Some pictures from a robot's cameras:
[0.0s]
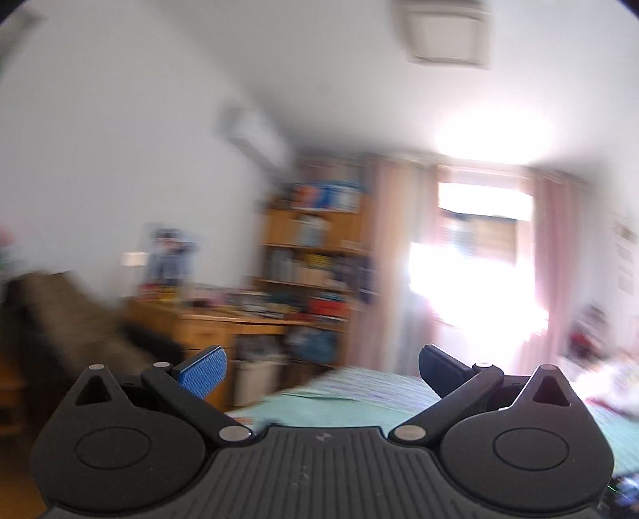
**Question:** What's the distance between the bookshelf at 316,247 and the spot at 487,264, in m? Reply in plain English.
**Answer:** The bookshelf at 316,247 and the spot at 487,264 are 2.0 meters apart.

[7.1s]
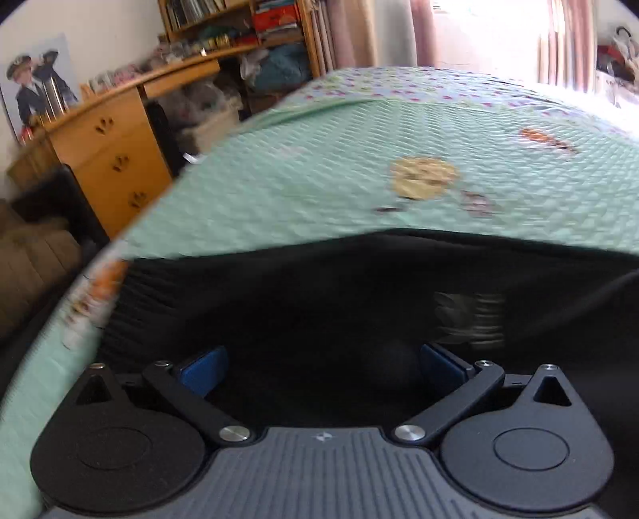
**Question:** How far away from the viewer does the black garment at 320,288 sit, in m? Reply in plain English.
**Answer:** The black garment at 320,288 lies at roughly 0.2 meters from the camera.

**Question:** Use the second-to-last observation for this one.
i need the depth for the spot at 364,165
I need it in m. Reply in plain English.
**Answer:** In camera coordinates, the spot at 364,165 has a depth of 3.0 meters.

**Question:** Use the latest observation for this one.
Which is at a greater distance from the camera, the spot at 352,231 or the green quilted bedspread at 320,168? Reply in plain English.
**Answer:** Depth comparison of the spot at 352,231 and the green quilted bedspread at 320,168: the farther is the green quilted bedspread at 320,168.

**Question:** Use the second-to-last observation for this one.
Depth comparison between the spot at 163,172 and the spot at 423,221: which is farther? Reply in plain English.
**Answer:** Of the spot at 163,172 and the spot at 423,221, the one farther from the camera is the spot at 423,221.

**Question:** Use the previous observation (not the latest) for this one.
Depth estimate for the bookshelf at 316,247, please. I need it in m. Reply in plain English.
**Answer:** The distance between the lens and the bookshelf at 316,247 is 2.7 meters.

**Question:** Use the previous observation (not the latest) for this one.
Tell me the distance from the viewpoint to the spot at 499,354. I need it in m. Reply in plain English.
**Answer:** The z-distance from the camera to the spot at 499,354 is 2.3 meters.

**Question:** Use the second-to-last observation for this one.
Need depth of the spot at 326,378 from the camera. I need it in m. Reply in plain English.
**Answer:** Seen from the camera, the spot at 326,378 lies at a depth of 1.5 meters.

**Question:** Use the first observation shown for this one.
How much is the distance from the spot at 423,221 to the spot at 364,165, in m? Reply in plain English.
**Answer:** The straight-line distance between the spot at 423,221 and the spot at 364,165 is 0.9 meters.

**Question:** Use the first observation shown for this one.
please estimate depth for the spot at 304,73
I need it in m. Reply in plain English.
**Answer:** In camera coordinates, the spot at 304,73 has a depth of 1.9 meters.

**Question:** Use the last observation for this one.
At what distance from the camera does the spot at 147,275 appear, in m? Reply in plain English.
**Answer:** Along the camera's viewing axis, the spot at 147,275 is 0.2 meters out.

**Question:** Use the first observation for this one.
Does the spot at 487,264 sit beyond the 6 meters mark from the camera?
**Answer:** No.

